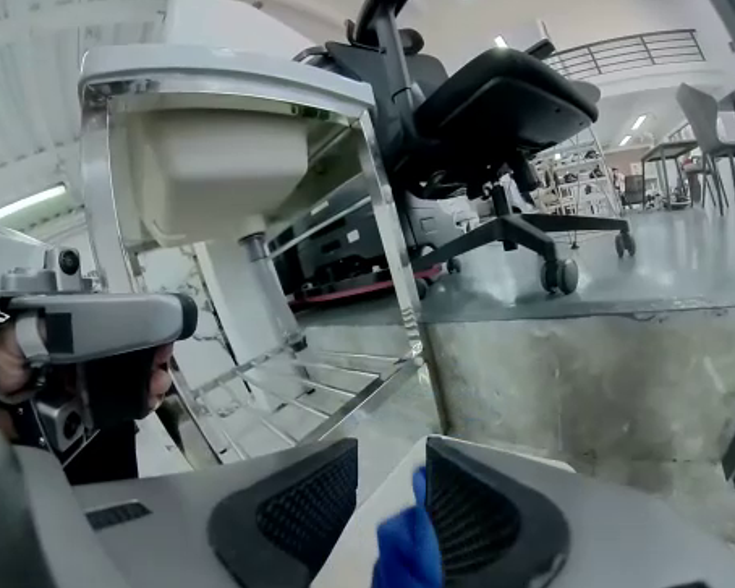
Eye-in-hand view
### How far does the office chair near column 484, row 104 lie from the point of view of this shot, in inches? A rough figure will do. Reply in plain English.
Along the camera's viewing axis, the office chair near column 484, row 104 is 15 inches out.

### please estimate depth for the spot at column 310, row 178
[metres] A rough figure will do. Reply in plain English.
The estimated depth of the spot at column 310, row 178 from the camera is 0.64 metres.

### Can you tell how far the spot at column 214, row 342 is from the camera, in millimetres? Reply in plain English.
The camera sees the spot at column 214, row 342 at a depth of 994 millimetres.

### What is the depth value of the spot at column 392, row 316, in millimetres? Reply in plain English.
The spot at column 392, row 316 is at a depth of 613 millimetres.

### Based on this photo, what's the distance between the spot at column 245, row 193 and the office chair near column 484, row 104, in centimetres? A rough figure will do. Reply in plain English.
The spot at column 245, row 193 and the office chair near column 484, row 104 are 46 centimetres apart.

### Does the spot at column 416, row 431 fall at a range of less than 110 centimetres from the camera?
Yes

